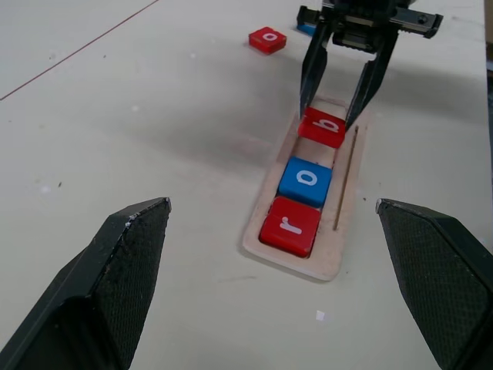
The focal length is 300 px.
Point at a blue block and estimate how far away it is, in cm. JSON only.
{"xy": [305, 181], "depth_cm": 19.2}
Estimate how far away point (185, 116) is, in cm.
22.4
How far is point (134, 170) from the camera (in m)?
0.189
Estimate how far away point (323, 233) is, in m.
0.175
